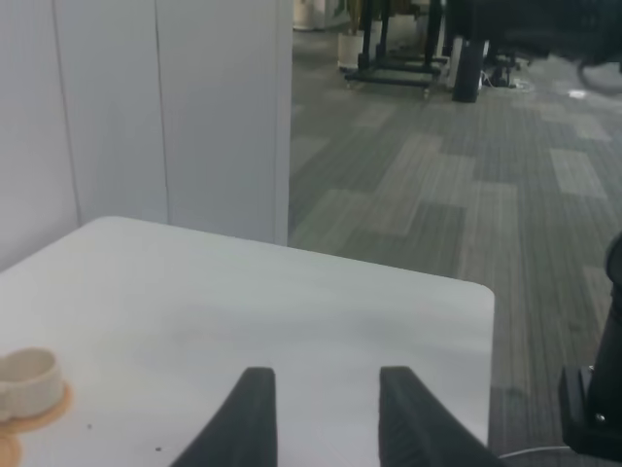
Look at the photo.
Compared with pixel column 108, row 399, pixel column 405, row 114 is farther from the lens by 3.12 m.
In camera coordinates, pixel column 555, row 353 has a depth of 1.71 m.
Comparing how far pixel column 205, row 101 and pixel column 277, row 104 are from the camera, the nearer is pixel column 205, row 101.
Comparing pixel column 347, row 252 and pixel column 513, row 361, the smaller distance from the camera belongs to pixel column 513, row 361.
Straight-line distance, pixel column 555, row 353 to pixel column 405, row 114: 2.22 m.
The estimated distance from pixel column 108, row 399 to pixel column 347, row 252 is 1.67 m.
